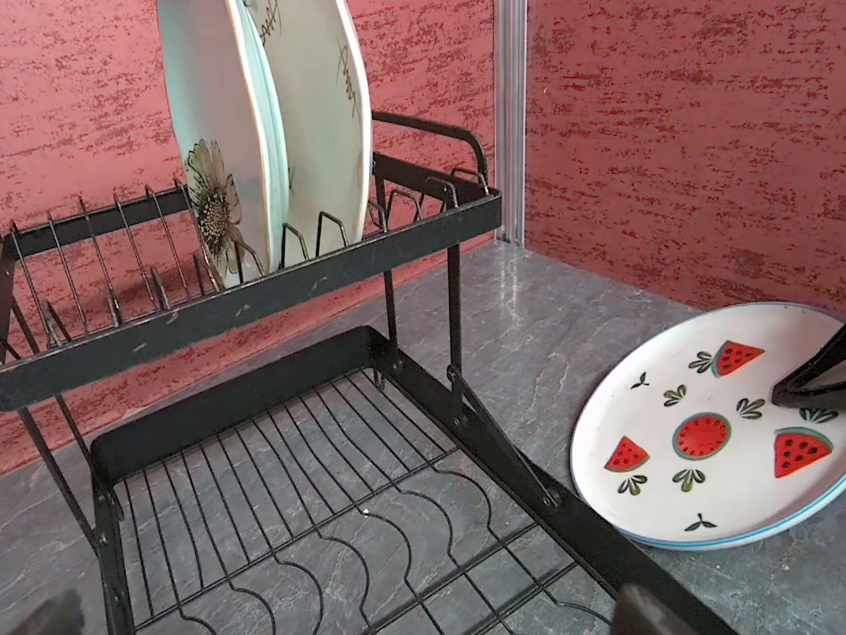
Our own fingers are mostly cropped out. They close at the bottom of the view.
Query: gap between jaw tips and the watermelon-print white round plate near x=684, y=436? No need to be exact.
Result: 395 millimeters from the fingertips.
